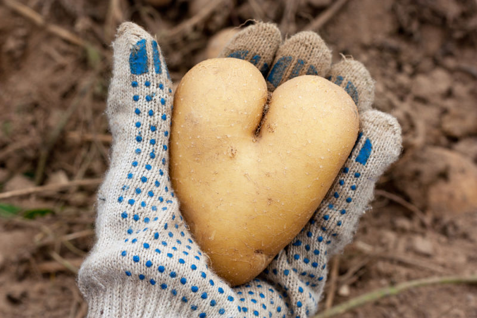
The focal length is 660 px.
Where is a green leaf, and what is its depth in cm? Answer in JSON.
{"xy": [36, 212], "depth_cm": 41.2}
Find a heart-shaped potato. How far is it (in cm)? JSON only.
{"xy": [253, 160], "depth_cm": 31.2}
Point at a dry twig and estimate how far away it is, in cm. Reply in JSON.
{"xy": [405, 205], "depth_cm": 42.9}
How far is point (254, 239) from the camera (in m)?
0.313
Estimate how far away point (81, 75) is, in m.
0.478
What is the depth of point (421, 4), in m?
0.460
